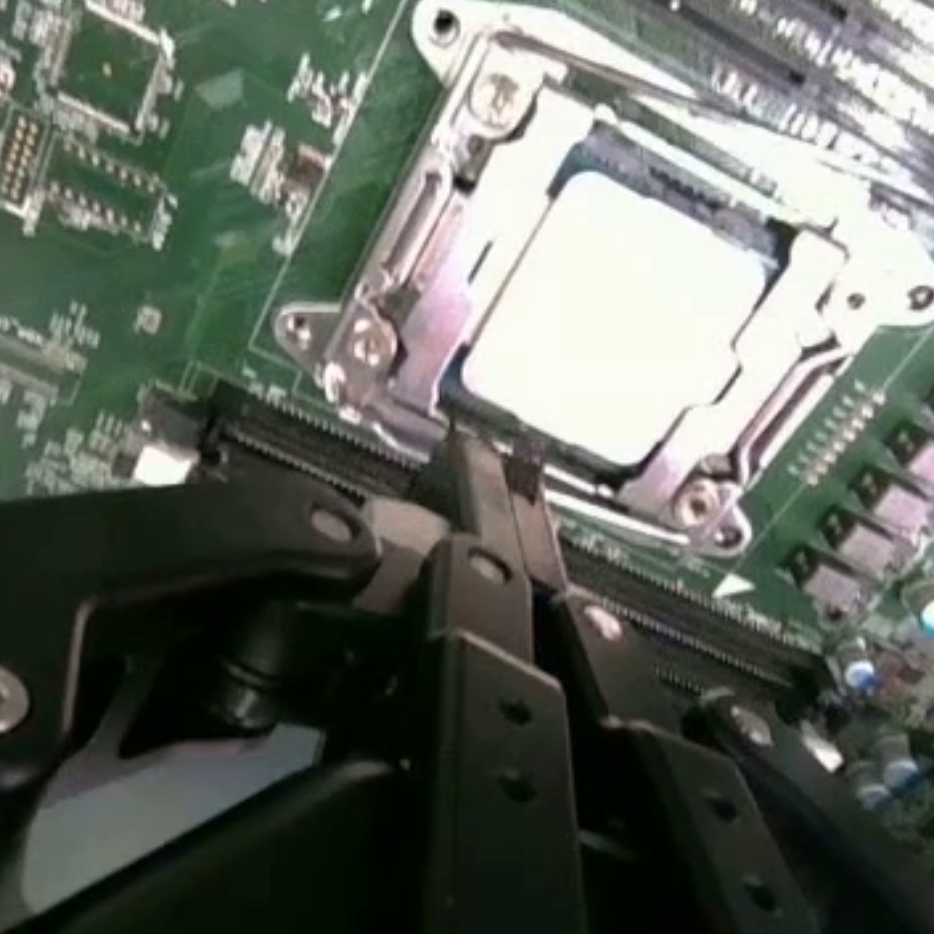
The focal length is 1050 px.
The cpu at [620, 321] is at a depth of 7 in.
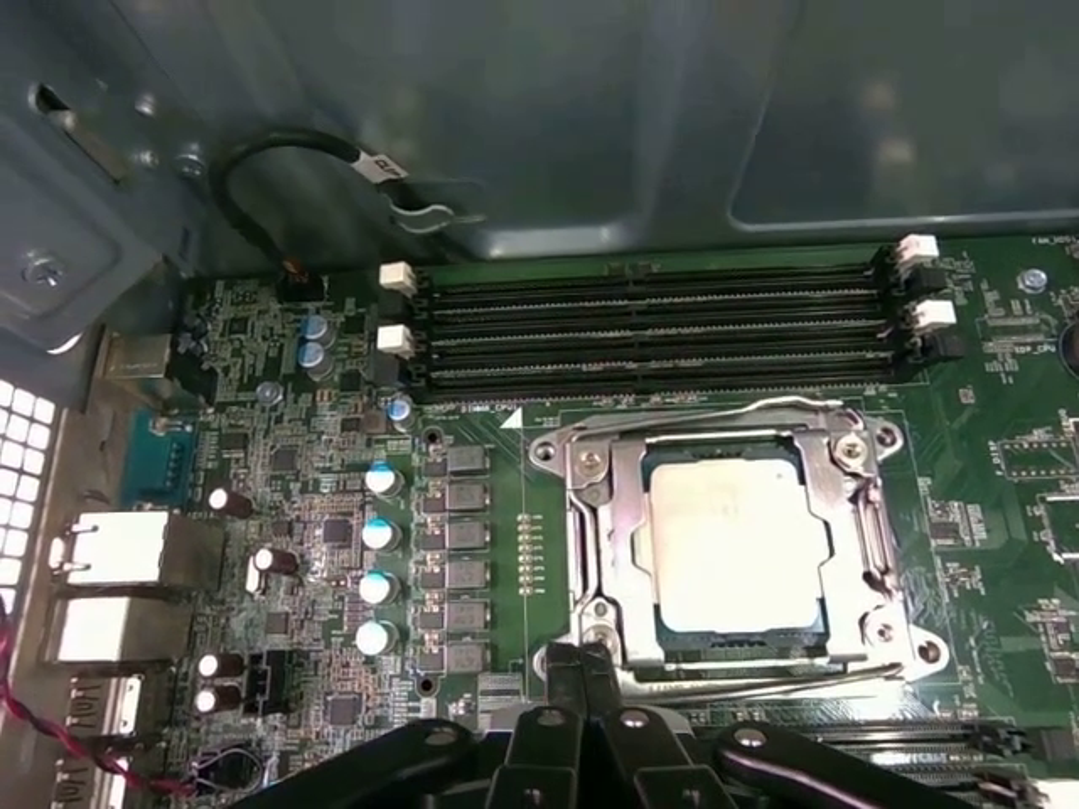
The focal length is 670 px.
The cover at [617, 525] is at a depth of 7 in.
